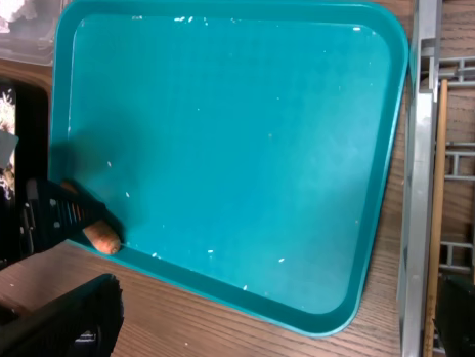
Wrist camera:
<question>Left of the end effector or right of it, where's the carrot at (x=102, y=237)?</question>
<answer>Left, no doubt.</answer>
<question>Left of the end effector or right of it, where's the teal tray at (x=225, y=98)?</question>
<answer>Left, no doubt.</answer>
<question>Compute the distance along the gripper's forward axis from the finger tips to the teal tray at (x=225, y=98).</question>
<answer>0.269 meters ahead.</answer>
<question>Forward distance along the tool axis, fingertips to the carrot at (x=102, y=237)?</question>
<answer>Roughly 0.246 meters ahead of the tips.</answer>
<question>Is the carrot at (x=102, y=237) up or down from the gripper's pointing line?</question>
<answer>It's down in the gripper's frame.</answer>
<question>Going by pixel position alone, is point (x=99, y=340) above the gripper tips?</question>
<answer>No.</answer>
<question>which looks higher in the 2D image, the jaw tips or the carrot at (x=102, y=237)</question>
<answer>The carrot at (x=102, y=237) is higher in the 2D image.</answer>
